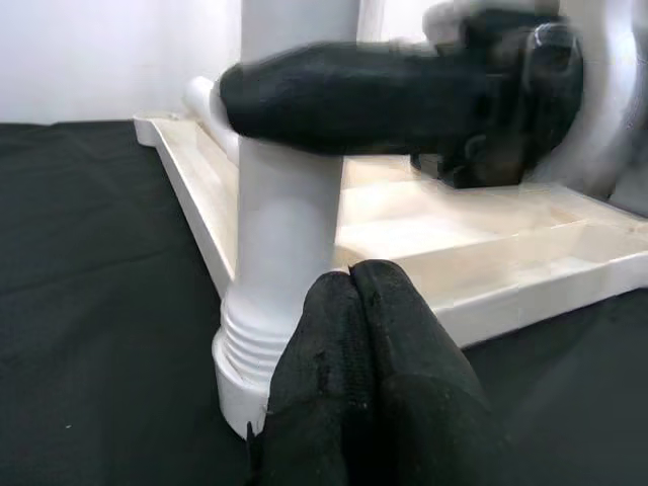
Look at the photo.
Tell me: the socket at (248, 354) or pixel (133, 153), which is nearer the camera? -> The closer one is the socket at (248, 354).
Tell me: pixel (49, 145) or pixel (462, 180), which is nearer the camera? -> The closer one is pixel (462, 180).
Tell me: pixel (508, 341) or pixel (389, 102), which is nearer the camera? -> The closer one is pixel (389, 102).
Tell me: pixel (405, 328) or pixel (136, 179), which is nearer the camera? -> The closer one is pixel (405, 328).
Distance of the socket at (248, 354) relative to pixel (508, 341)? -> I get 155 millimeters.
